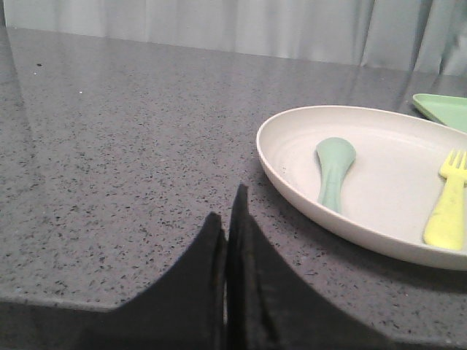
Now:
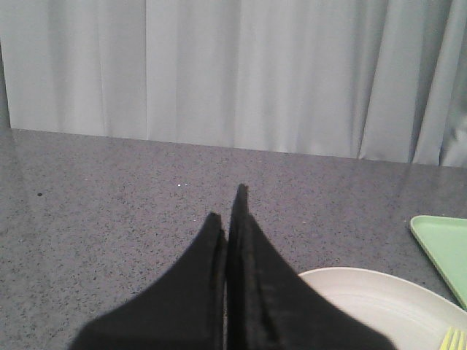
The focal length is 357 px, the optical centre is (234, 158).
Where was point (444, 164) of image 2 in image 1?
[445, 72]
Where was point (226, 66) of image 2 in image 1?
out of view
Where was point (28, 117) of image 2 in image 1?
[23, 15]
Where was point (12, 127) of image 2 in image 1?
[7, 24]
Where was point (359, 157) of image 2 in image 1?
[361, 64]
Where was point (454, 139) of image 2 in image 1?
[456, 46]
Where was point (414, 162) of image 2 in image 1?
[415, 69]
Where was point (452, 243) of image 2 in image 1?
[454, 114]
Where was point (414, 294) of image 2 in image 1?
[418, 128]
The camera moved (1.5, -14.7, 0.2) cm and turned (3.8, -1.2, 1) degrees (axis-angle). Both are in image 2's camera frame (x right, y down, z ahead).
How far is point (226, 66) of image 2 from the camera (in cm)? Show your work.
Match in image 1: out of view, so can't triangulate
Depth ≈ 69.1 cm
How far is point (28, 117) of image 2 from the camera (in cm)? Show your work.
Match in image 1: (23, 15)
Lens distortion: small
Corrected for the turn = (23, 15) rotated by (-3.8, 1.2, -1) degrees = (36, 47)
Shift in y = 47 - 117 = -70 px
Pixels from centre = 47 - 158 = -111 px
Depth = (focal length · move down - pixels from centre · move ahead) / shift = (357 · (-14.7) - (-111) · 0.2) / (-70) = (-5247.9 - (-22.2)) / (-70) = -5225.7 / (-70) = 74.7 cm
